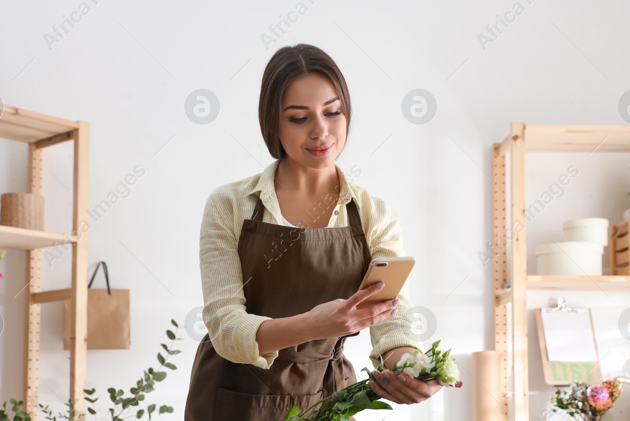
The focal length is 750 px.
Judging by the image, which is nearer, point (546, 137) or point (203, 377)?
point (203, 377)

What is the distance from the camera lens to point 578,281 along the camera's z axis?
107 inches

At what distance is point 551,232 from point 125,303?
5.61 feet

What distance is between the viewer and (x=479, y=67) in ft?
10.4

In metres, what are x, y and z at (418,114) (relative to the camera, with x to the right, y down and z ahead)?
(0.43, -0.40, 3.13)

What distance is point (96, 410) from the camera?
9.27 ft

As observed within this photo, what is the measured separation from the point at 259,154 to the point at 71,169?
29.6 inches

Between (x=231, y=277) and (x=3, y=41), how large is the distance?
1.84 meters

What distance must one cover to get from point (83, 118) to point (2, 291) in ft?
2.42

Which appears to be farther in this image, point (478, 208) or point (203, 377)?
point (478, 208)

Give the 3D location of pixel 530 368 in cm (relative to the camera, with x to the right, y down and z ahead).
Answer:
(85, 62, 298)

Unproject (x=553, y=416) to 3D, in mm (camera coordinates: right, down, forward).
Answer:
(912, 789, 2884)

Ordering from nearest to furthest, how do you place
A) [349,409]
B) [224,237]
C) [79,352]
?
1. [349,409]
2. [224,237]
3. [79,352]

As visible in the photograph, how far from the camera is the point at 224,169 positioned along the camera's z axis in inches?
121

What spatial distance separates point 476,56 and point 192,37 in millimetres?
1191

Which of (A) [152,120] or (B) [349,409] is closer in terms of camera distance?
(B) [349,409]

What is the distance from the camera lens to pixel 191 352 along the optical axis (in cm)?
295

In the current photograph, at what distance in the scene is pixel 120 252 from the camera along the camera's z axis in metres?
2.96

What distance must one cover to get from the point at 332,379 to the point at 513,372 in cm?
116

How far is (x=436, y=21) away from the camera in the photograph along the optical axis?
3.20m

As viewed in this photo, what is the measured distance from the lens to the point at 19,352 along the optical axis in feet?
9.34

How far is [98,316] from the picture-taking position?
9.33 ft

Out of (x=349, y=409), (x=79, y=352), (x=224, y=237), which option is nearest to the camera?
(x=349, y=409)
